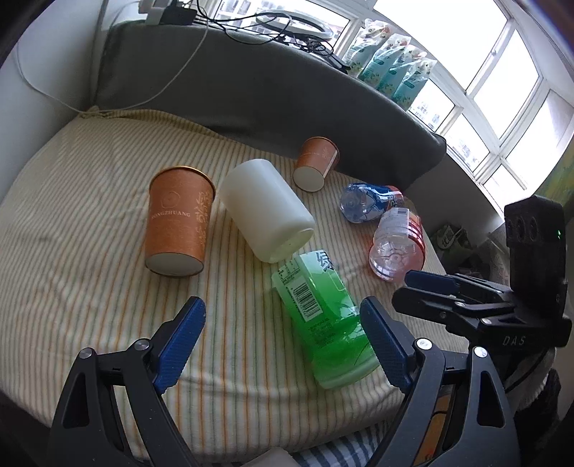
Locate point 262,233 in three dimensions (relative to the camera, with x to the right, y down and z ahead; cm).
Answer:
(-1.9, -0.5, 20.1)

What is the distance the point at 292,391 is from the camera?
161mm

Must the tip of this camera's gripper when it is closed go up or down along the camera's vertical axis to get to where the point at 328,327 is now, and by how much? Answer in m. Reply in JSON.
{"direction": "down", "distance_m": 0.034}

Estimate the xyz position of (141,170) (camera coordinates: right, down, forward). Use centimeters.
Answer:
(-19.1, -9.3, 24.4)

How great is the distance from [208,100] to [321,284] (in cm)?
37.5

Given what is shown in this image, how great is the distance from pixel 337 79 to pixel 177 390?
49.7cm

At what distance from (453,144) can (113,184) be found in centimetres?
185.9

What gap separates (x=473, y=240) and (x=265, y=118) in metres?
1.053

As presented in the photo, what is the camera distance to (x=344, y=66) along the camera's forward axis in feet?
1.094

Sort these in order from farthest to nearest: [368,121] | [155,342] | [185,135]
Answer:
1. [368,121]
2. [185,135]
3. [155,342]

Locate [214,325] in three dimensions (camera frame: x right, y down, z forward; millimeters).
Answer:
(-59, 74, 175)

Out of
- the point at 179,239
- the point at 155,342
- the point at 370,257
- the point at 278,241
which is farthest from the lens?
the point at 370,257

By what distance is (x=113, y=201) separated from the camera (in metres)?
0.199

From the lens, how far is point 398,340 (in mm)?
72

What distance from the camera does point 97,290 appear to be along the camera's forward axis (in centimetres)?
14.2

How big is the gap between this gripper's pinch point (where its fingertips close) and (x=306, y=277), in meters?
0.053

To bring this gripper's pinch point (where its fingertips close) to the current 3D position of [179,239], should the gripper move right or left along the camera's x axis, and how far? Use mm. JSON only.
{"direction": "left", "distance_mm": 78}

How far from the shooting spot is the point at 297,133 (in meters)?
0.412

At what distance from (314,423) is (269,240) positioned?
0.583ft

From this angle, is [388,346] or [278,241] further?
[278,241]

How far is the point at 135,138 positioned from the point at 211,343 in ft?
1.071

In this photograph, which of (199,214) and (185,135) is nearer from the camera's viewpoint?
(199,214)

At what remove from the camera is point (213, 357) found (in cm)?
15.7

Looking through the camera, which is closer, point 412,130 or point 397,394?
point 397,394

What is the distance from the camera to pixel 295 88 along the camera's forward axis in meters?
0.338

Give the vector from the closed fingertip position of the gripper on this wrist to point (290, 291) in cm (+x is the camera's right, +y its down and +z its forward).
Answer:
(0.6, 1.0, 5.4)

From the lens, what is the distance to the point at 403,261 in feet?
0.854
